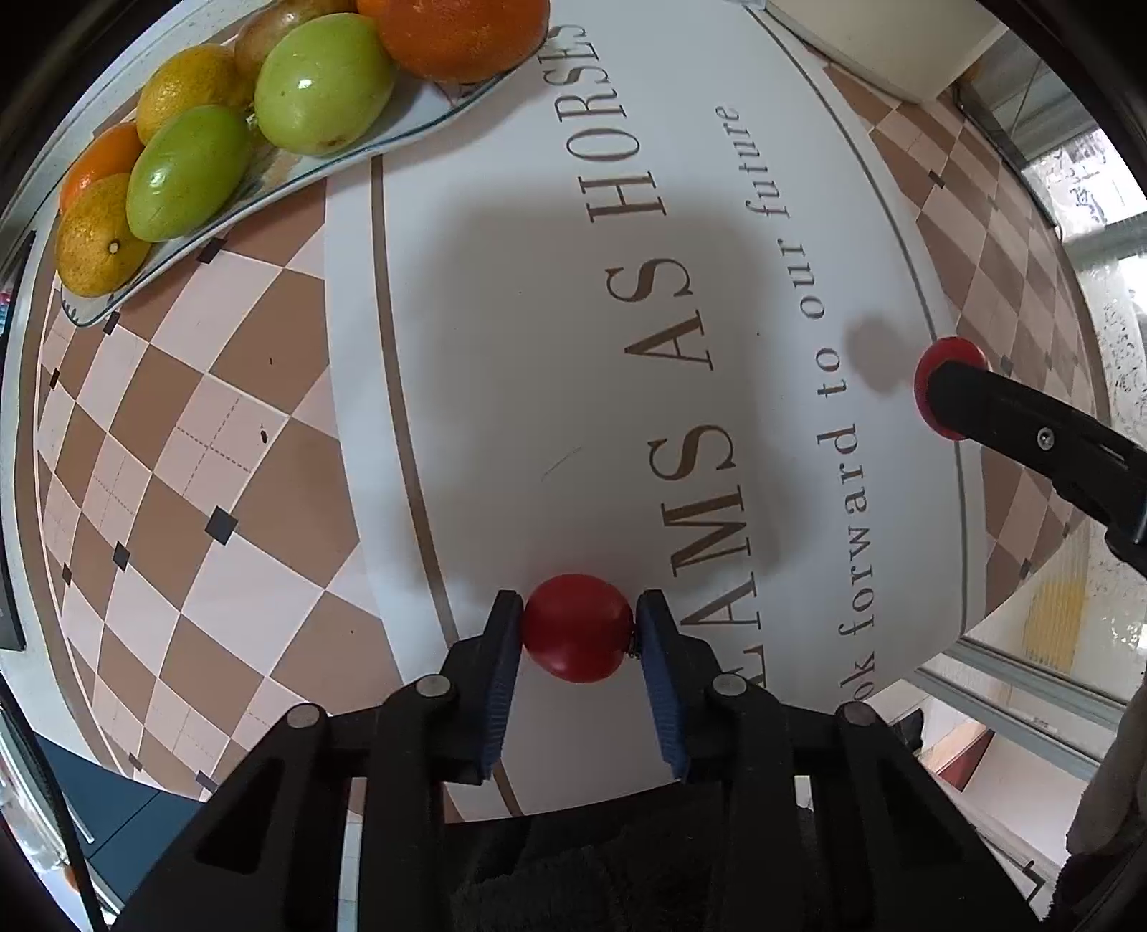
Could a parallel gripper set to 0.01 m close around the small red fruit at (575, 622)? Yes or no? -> No.
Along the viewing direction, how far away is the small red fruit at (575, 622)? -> Roughly 0.111 m.
